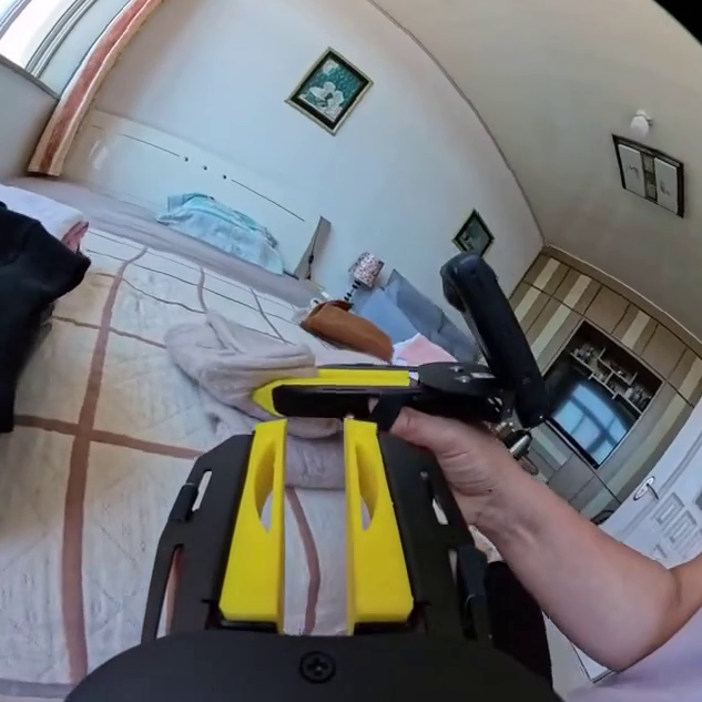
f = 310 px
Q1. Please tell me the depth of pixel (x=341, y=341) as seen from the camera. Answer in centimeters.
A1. ~101.1 cm

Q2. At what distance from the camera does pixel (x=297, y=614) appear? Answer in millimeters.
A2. ~193 mm

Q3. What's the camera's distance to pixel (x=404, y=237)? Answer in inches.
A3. ~123.6 in

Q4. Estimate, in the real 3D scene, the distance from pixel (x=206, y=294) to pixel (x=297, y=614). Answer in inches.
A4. ~28.8 in

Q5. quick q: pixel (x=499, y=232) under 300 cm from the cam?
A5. no

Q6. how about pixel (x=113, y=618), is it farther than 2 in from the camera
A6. yes

